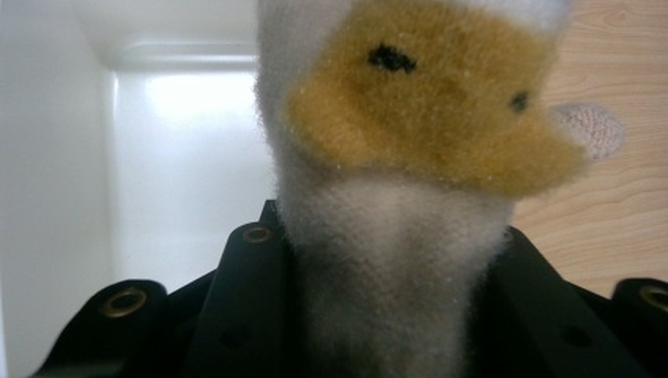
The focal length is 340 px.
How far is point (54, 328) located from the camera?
0.229 meters

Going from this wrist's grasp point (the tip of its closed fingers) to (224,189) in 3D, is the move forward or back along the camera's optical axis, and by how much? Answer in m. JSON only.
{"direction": "forward", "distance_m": 0.152}

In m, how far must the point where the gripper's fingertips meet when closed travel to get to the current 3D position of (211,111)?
0.192

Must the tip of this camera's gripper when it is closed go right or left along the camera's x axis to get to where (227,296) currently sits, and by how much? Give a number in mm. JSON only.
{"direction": "left", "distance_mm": 24}

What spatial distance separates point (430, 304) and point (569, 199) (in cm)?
33.2

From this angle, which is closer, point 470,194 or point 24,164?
point 470,194

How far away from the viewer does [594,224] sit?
0.326m

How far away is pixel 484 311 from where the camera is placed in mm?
67

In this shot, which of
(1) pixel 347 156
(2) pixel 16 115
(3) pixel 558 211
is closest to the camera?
(1) pixel 347 156

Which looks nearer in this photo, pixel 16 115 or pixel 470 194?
pixel 470 194

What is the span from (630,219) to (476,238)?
383 mm

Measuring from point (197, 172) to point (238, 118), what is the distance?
52mm

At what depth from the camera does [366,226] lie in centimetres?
6.3

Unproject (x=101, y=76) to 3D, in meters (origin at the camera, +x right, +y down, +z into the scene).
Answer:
(-0.171, -0.083, 0.249)

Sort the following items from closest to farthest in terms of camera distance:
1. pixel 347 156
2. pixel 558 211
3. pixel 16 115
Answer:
pixel 347 156 < pixel 16 115 < pixel 558 211

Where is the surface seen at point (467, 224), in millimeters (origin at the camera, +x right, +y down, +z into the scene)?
(24, 6, 62)

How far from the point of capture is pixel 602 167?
0.334 meters

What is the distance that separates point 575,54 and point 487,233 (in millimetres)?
378

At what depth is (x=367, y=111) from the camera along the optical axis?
0.061 metres

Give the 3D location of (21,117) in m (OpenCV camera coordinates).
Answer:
(-0.210, -0.048, 0.228)

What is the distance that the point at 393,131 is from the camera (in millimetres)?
60

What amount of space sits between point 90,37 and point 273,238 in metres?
0.267

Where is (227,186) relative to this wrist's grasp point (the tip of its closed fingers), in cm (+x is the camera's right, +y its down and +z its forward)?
(-8.6, 0.3, 15.3)

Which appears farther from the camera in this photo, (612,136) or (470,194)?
(612,136)

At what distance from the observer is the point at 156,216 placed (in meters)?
0.249

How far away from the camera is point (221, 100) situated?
0.265 meters

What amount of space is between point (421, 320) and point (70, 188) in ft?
0.881
